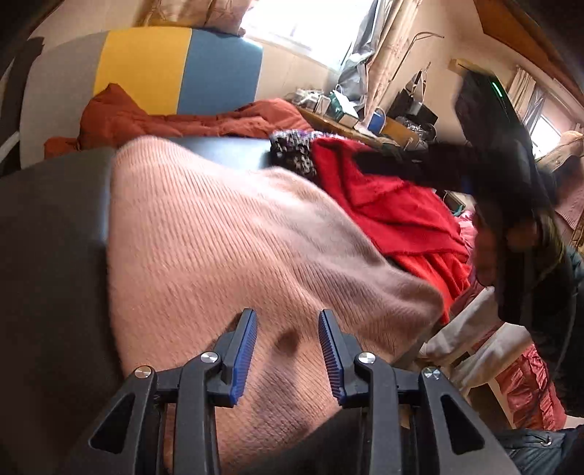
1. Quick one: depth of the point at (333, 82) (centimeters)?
Looks like 129.8 centimeters.
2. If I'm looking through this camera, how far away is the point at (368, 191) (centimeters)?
Looks like 37.5 centimeters.
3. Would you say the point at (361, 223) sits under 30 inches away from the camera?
Yes
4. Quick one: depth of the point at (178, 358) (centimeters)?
About 9.4 centimeters from the camera.
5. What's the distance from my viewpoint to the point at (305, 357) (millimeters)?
Roughly 126 millimeters from the viewpoint.
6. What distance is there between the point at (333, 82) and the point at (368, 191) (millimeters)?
They're about 1507 millimeters apart.
